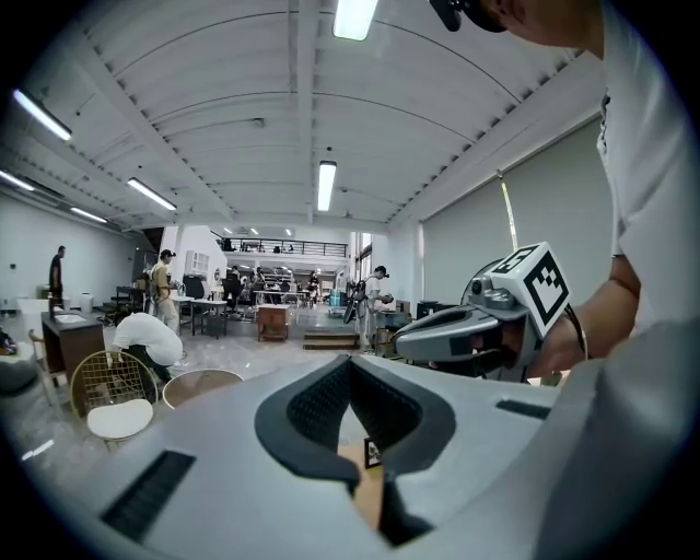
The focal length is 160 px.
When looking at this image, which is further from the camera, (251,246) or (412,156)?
(251,246)

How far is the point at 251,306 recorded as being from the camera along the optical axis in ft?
12.268

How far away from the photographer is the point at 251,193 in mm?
2663

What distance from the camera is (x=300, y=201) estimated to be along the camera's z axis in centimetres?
311.0

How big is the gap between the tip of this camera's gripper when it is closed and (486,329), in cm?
12.7

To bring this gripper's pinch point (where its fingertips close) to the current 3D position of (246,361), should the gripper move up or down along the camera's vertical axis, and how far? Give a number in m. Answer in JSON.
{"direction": "down", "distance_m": 1.328}

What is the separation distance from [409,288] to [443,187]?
1840mm

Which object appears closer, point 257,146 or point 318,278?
point 257,146

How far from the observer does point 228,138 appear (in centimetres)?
136.5

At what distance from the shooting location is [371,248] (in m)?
5.199

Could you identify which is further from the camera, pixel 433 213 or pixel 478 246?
pixel 433 213

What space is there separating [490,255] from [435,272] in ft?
3.475

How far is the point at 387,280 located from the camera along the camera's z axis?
13.137ft

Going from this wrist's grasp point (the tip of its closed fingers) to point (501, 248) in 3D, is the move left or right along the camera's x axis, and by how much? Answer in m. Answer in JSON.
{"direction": "right", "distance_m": 1.713}

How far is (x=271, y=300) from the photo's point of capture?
3837 mm

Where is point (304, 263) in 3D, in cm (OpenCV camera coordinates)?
(-134.6, -29.6, 492.4)

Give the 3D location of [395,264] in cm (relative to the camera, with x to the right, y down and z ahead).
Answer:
(106.1, -19.5, 365.2)

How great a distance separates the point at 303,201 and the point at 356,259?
2593 mm

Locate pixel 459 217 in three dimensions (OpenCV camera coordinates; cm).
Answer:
(163.0, -81.6, 208.0)

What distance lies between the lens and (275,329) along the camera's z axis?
3.352 meters

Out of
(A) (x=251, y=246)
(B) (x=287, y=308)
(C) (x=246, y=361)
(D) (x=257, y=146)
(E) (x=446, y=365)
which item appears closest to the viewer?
(E) (x=446, y=365)

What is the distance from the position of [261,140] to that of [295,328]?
3560 mm

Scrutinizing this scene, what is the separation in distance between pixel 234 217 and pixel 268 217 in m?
0.859

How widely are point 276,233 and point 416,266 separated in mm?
4146

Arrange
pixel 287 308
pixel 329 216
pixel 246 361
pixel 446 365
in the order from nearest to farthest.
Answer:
pixel 446 365 → pixel 246 361 → pixel 287 308 → pixel 329 216

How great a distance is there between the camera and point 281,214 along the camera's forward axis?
3.551 m

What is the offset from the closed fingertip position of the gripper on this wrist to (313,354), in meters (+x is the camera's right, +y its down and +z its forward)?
(-0.637, 1.417, 2.612)
